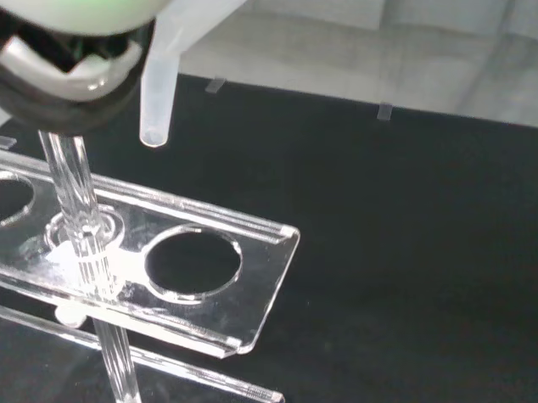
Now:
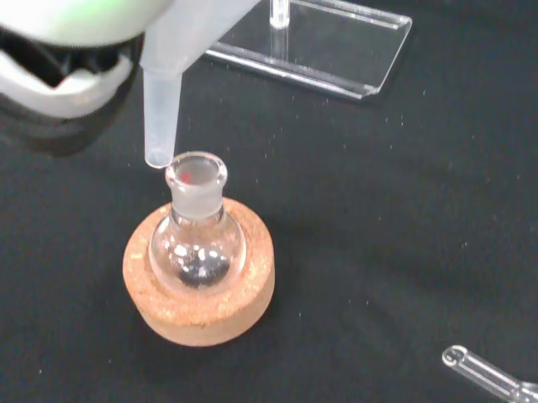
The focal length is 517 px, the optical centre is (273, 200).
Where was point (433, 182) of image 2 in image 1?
out of view
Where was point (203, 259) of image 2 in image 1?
out of view
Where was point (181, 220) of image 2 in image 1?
out of view
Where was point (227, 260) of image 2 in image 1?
out of view
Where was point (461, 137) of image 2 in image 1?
out of view
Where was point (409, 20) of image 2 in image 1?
[283, 393]
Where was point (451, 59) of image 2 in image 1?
out of view
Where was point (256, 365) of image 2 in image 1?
out of view
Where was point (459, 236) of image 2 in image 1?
out of view
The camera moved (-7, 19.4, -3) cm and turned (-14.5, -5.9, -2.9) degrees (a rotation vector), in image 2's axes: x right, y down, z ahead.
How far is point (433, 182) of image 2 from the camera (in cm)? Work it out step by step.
Match in image 1: out of view, so can't triangulate
Depth by eye ≈ 33.9 cm
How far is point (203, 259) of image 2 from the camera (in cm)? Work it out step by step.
Match in image 1: out of view, so can't triangulate
Depth by eye ≈ 25.7 cm
